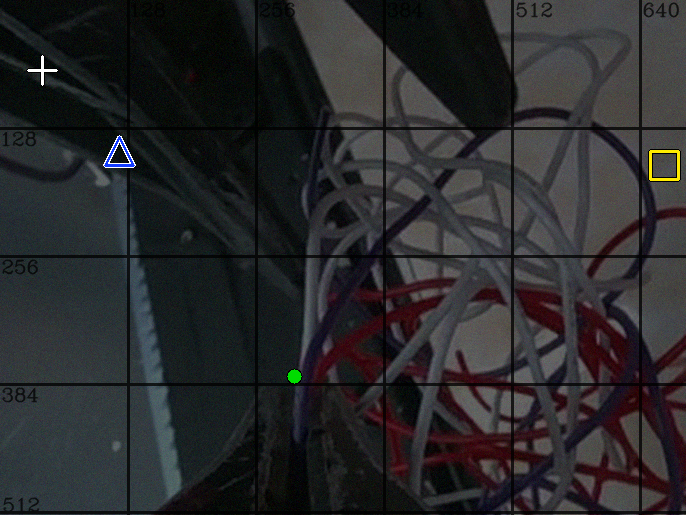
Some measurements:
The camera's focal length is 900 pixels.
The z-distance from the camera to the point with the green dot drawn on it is 370 mm.
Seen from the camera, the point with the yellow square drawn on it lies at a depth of 294 mm.
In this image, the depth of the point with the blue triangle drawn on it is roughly 154 mm.
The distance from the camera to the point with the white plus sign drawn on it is 140 mm.
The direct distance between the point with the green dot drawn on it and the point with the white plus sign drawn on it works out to 244 mm.
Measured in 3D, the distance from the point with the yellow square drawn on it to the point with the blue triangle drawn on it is 200 mm.
